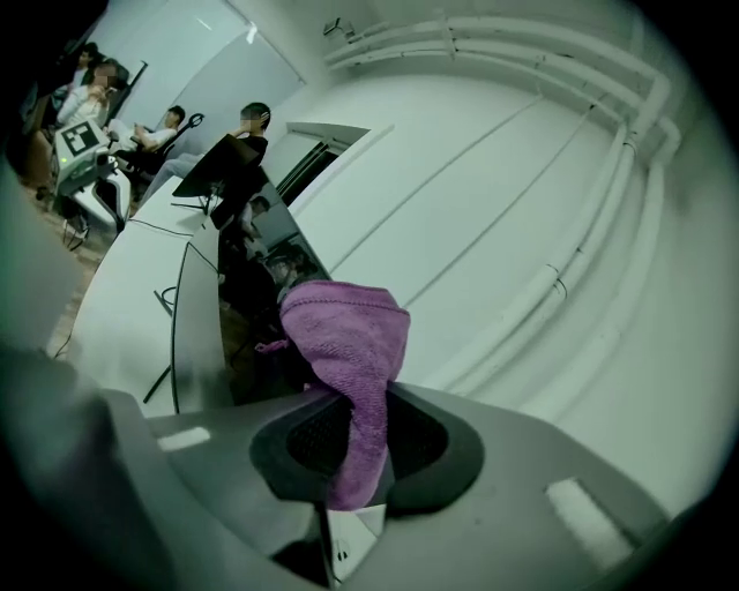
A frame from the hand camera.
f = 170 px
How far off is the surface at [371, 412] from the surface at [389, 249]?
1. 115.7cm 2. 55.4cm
2
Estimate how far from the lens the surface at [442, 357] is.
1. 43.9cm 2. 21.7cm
1
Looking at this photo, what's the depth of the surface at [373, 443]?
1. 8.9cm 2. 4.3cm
1
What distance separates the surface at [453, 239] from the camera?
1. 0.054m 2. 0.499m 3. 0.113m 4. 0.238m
2
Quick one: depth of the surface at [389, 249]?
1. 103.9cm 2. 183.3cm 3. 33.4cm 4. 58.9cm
4
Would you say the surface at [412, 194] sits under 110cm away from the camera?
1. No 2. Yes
2
